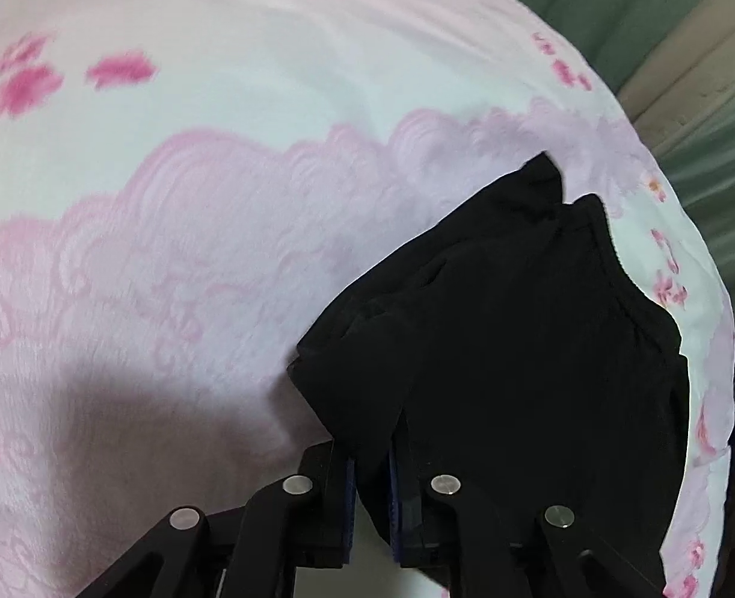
Tell me the distance from the camera to pixel <387, 79>.

around 214 mm

Work out how far pixel <629, 441> is from the camera's viewpoint.

around 173 mm

distance camera pixel <213, 309>

around 122 mm

how far apart pixel <396, 398> and pixel <387, 79>

around 203 mm

